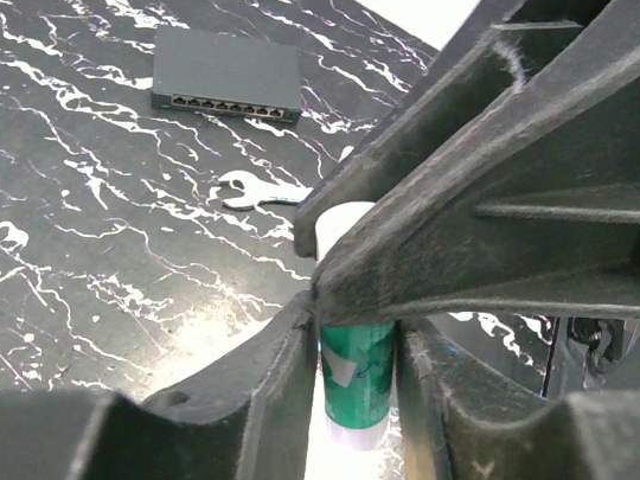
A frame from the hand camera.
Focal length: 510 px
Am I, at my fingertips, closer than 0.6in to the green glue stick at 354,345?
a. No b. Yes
a. No
